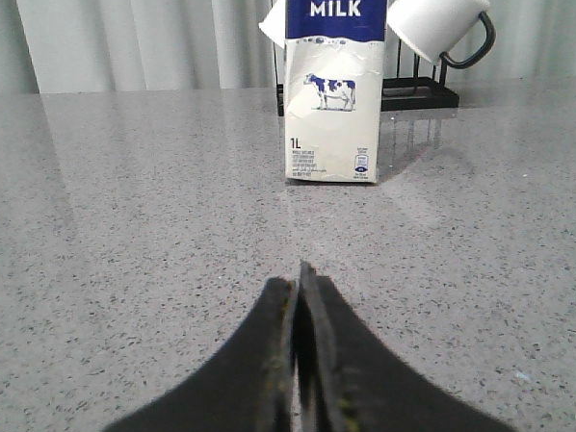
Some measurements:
Quick one: the carton located at (335, 86) or the spot at pixel (7, 354), which is farther out from the camera? -> the carton located at (335, 86)
Assess if the spot at pixel (466, 300) is at a larger distance from the camera than the spot at pixel (117, 419). -> yes
Tell me how far into the scene the spot at pixel (479, 78) sits, measured from the camera. Use meters. -> 0.742 m
Would you say the spot at pixel (91, 236) or the spot at pixel (540, 173) is farther from the camera? -> the spot at pixel (540, 173)
How far away from the viewer does the spot at pixel (257, 398) sit in meters? -> 0.067 m
What is the distance between the spot at pixel (117, 419) and the carton located at (335, 86), measured point to point in meters? -> 0.253 m
